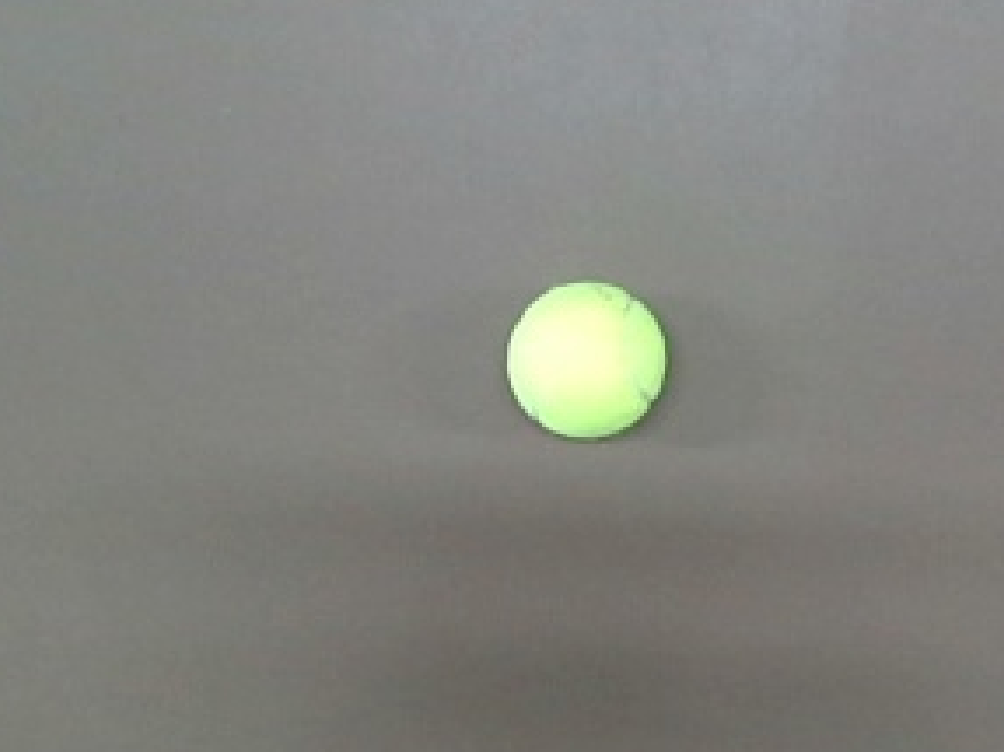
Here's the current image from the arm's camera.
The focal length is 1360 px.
To grasp the yellow-green tennis ball at pixel (589, 341), what opening width is needed?
=> 2.6 in.
Estimate the distance between the camera and the yellow-green tennis ball at pixel (589, 341).
=> 21.8 in.
